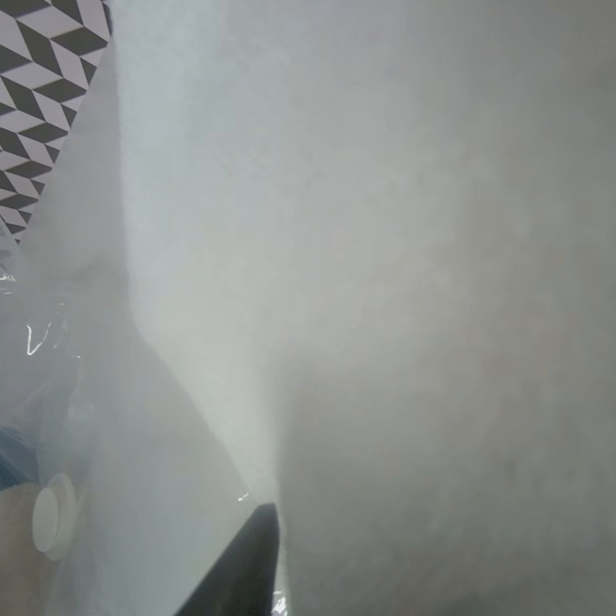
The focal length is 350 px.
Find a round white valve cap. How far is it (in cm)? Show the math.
Pixel: (53, 520)
Edge pixels: (46, 555), (62, 474)
Apparent size = √((62 - 46)² + (555 - 474)²) = 83 px
Actual size ≈ 5.6 cm
Distance = focal length × actual size / apparent size = 350 × 5.6 / 83 = 23.6 cm
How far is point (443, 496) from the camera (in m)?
0.10
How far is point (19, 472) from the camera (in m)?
0.26
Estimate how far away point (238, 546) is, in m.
0.07
